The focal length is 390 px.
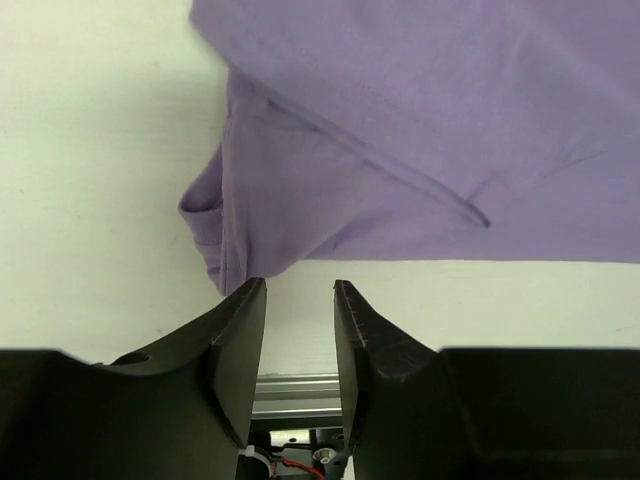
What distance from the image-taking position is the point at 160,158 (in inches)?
7.54

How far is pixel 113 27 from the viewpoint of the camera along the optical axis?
0.525ft

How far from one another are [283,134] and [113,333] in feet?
0.56

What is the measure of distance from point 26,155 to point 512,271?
0.918 ft

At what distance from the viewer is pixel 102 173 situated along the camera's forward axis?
19.3cm

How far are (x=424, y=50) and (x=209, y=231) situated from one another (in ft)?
0.45

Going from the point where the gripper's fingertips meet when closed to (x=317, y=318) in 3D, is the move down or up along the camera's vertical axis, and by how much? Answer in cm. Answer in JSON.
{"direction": "down", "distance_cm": 3.2}

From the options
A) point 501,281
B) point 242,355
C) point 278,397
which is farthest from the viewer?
point 278,397

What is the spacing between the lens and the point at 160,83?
0.17 metres

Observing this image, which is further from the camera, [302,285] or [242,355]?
[302,285]

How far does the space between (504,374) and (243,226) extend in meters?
0.18

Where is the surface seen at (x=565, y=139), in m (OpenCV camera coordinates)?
(0.133, -0.055, 0.204)

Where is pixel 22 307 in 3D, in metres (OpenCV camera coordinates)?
(-0.175, 0.038, 0.234)

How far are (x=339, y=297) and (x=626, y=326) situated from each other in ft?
0.94

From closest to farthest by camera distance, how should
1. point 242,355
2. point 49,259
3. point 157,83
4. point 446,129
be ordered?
point 242,355 < point 157,83 < point 446,129 < point 49,259

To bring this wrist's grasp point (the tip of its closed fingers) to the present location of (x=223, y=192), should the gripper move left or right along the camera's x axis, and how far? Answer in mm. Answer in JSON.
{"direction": "left", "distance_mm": 39}

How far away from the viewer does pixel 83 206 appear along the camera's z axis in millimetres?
202

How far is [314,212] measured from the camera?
208 mm

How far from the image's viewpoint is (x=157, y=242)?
0.22m

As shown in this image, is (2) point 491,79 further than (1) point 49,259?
No

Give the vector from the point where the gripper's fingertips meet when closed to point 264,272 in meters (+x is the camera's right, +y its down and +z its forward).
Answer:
(-0.022, -0.001, 0.072)

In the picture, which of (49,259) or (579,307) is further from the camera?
(579,307)

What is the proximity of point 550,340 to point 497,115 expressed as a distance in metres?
0.19

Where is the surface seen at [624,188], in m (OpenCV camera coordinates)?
(0.180, -0.032, 0.224)

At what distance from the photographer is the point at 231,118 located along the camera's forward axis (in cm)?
18.0

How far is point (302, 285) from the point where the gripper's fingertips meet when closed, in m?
0.09

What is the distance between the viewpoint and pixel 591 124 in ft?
0.66
